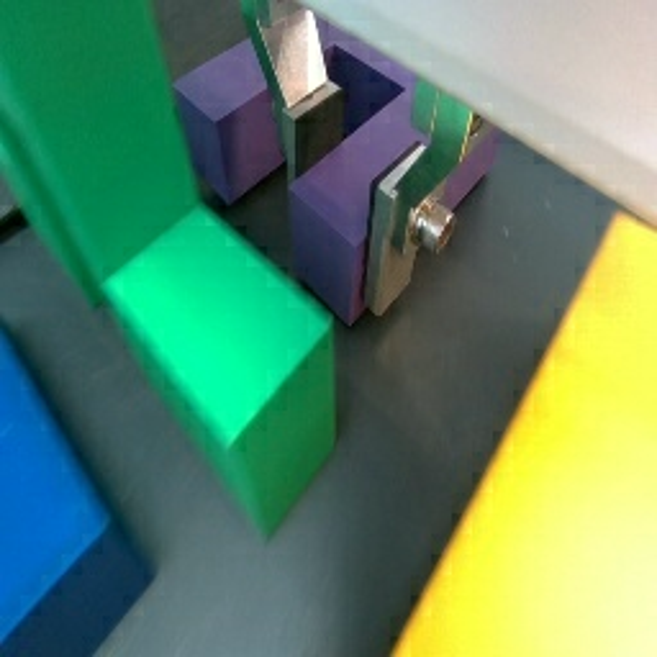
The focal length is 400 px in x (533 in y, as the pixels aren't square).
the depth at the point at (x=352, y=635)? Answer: 4.0 inches
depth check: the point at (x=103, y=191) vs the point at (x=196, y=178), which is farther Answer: the point at (x=196, y=178)
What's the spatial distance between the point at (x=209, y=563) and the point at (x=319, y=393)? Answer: 1.9 inches
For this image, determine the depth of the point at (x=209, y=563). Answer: 4.3 inches
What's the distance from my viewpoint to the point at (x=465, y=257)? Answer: 6.4 inches
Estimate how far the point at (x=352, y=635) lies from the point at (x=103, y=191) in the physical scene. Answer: 3.9 inches
